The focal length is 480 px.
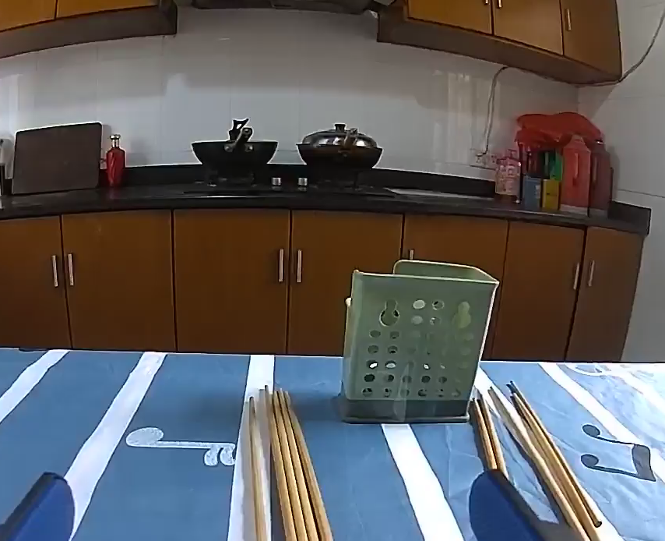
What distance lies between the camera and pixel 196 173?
1978 millimetres

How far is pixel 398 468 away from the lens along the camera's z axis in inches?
14.29

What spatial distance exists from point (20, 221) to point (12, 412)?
1253 millimetres

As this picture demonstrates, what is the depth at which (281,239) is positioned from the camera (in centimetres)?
154.2

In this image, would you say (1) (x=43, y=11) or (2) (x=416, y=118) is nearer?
(1) (x=43, y=11)

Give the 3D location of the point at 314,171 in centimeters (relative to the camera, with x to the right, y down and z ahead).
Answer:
(-6.1, -37.4, 179.1)

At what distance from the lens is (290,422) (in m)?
0.41

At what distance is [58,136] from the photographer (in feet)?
5.84

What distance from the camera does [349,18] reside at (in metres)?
1.97

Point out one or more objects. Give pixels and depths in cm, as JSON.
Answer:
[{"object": "green holder", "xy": [420, 340], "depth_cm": 42.3}]

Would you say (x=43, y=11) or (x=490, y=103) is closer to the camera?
(x=43, y=11)

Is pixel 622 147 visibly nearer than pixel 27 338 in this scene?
No

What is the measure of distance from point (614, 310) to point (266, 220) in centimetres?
152.7

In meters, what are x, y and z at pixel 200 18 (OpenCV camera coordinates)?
(-0.537, -1.138, 1.857)

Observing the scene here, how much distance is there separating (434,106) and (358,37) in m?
0.47

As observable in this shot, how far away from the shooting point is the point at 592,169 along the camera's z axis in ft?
6.32

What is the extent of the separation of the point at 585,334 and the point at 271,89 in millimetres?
1695

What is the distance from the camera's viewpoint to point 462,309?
0.42 metres
